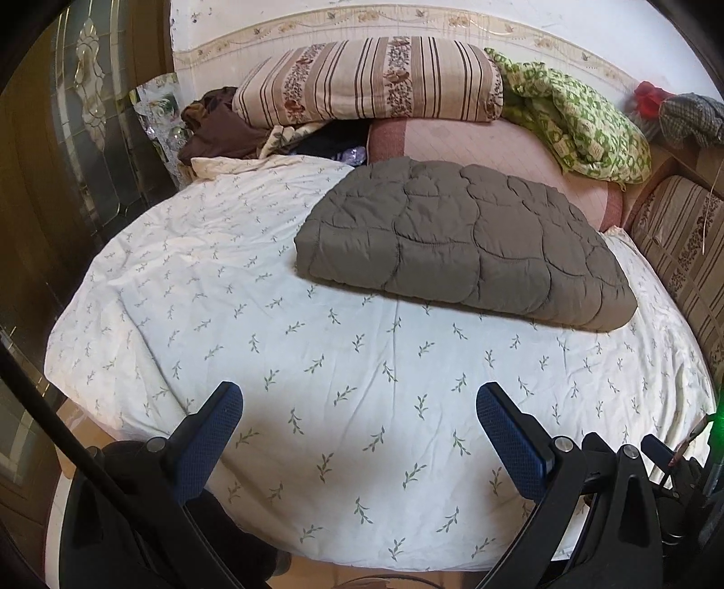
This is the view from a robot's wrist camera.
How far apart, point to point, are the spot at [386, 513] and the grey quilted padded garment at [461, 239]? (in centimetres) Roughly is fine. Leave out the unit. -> 29
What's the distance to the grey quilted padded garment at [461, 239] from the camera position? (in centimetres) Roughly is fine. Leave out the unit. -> 30
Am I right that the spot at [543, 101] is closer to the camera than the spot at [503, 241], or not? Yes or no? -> No.
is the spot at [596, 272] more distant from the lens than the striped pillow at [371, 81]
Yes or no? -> No.
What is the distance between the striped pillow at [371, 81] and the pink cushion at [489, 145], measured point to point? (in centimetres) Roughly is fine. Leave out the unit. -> 34
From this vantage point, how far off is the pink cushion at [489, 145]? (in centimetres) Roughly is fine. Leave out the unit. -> 58
